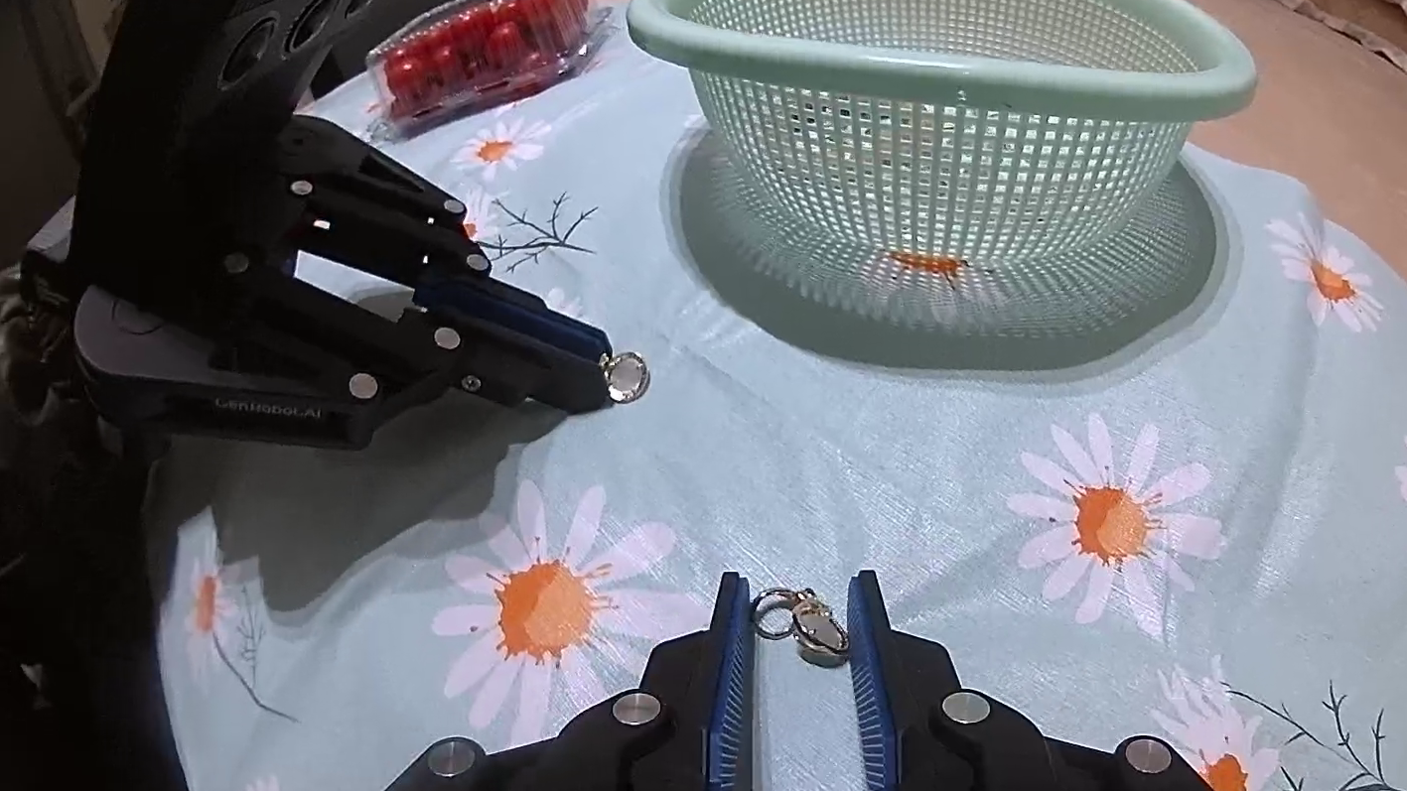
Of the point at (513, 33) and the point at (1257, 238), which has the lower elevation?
point at (1257, 238)
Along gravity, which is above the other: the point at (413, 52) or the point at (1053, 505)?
point at (413, 52)
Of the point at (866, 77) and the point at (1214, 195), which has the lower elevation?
point at (1214, 195)
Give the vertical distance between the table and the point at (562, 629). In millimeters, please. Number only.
0
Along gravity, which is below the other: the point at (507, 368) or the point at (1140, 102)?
point at (507, 368)
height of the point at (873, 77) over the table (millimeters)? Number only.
75
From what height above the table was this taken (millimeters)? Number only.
119
